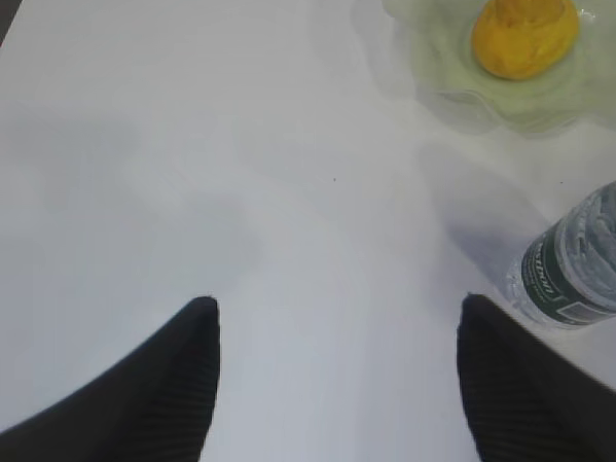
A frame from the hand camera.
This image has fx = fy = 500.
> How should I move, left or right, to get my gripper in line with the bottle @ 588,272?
right
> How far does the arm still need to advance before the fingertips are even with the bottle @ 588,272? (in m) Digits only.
0.116
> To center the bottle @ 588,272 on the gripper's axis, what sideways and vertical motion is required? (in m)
right 0.122 / down 0.048
